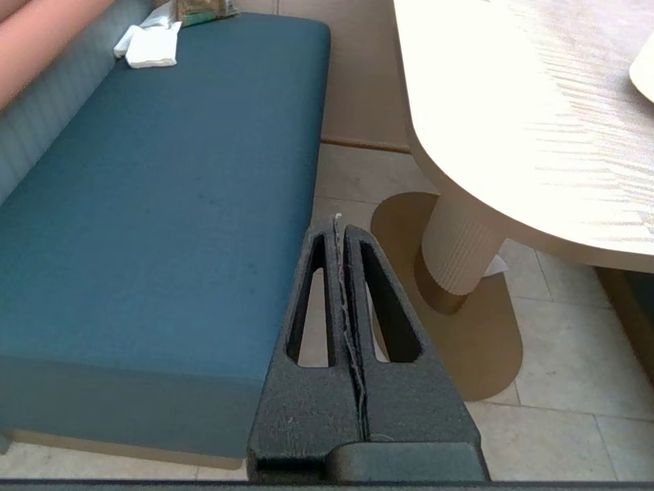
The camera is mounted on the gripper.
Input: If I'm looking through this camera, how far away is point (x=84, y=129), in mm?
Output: The camera is 876 mm from point (x=84, y=129).
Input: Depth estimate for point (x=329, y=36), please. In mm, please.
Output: About 1365 mm.
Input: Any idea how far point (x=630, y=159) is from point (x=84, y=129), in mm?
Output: Close to 911 mm.
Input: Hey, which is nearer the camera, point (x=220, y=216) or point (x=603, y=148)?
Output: Point (x=603, y=148) sits closer.
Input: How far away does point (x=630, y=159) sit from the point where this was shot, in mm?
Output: That's 462 mm.
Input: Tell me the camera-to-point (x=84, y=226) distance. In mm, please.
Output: Estimated at 700 mm.
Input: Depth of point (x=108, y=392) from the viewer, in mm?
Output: 624 mm from the camera.
